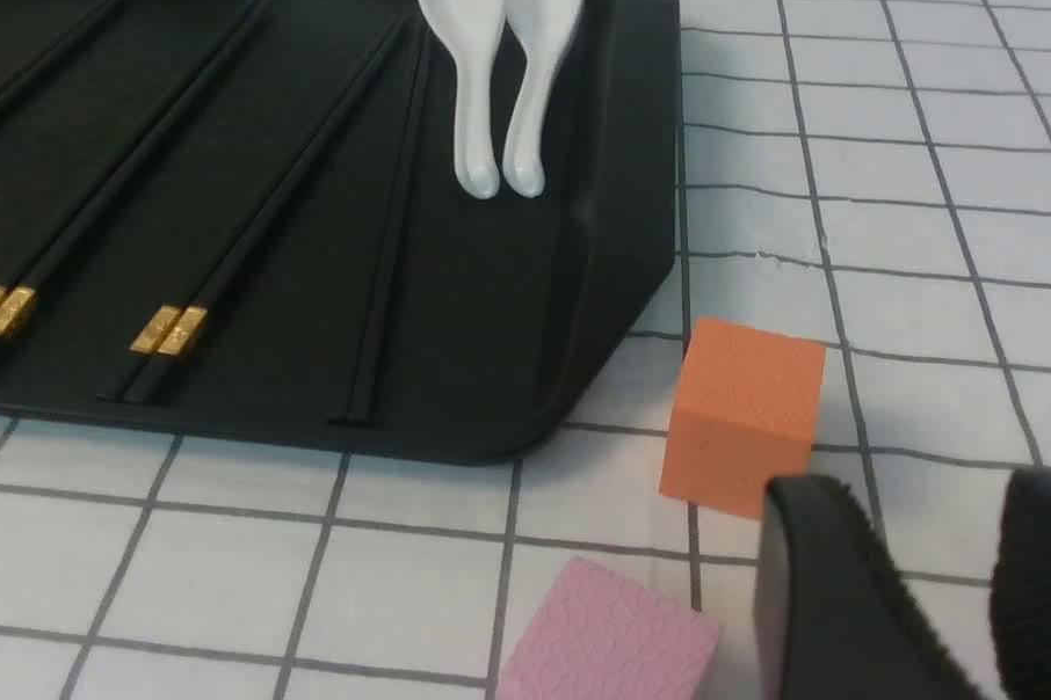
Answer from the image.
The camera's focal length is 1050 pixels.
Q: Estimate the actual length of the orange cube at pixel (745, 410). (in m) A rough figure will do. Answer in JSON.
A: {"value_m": 0.05}
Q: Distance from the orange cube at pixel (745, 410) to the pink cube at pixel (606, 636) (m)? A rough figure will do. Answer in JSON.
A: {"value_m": 0.07}
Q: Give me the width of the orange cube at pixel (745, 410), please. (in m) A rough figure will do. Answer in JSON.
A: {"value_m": 0.04}
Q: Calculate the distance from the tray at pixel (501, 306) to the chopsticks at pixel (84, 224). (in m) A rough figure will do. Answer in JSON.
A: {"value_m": 0.16}
